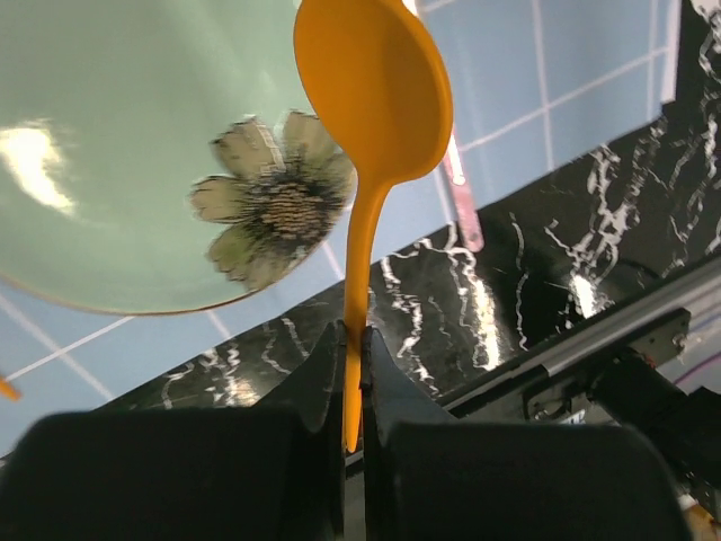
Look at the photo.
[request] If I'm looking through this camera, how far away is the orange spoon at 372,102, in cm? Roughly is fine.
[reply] It's roughly 10 centimeters from the lens.
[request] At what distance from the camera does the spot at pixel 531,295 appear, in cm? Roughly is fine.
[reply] Approximately 37 centimeters.
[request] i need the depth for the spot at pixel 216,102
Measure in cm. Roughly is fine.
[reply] 21 centimeters from the camera.
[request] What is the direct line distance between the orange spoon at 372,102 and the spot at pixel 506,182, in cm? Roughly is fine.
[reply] Somewhere around 23 centimeters.
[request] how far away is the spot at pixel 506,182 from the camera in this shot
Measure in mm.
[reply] Maybe 299 millimeters.
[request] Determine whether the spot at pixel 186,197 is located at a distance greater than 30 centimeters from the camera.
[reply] no
